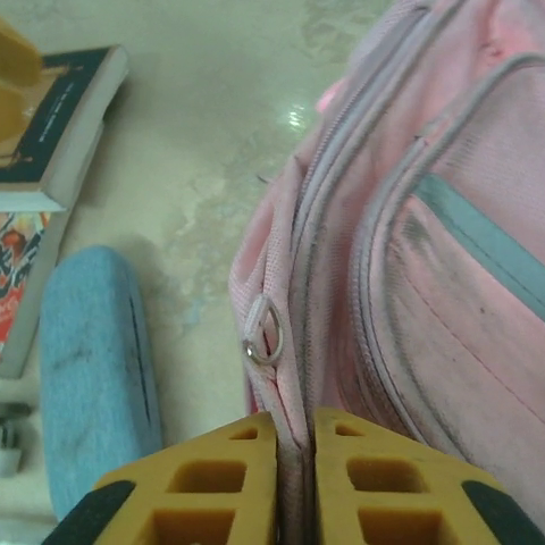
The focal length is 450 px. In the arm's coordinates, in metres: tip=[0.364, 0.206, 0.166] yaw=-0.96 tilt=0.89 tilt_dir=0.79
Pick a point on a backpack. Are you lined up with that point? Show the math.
Backpack: pixel (446, 273)
Spot straight below the gripper: (305, 439)
Gap right in the picture ≈ 0.042 m
Gap up in the picture ≈ 0.061 m
Picture right, in the arm's axes = (cos(yaw), sin(yaw)) = (cos(-0.96), sin(-0.96)) = (0.574, -0.819)
Picture up, in the arm's axes = (-sin(yaw), cos(yaw)) = (0.819, 0.574)
Move = gap right × picture right + gap up × picture up = 0.042 × (0.574, -0.819) + 0.061 × (0.819, 0.574) = (0.074, 0.001) m
Target = tip + move = (0.364, 0.206) + (0.074, 0.001) = (0.438, 0.207) m
Length of the move = √(0.074² + 0.001²) = 0.074 m
Lined up (within 0.02 m)? 0.074 ≥ 0.02, so no
